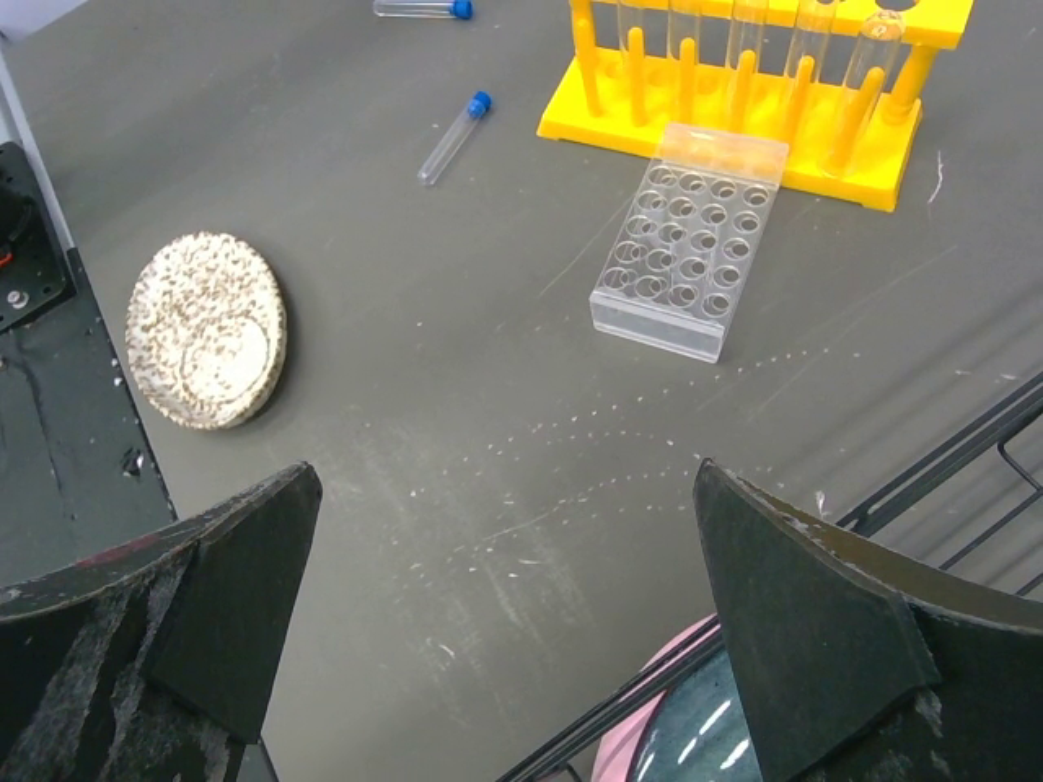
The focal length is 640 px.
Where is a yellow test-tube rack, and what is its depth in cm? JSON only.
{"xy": [849, 134], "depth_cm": 35.7}
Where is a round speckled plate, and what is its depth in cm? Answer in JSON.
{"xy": [204, 316], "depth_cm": 44.4}
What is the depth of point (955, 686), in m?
0.062
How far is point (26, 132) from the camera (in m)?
0.572
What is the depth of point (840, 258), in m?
0.377
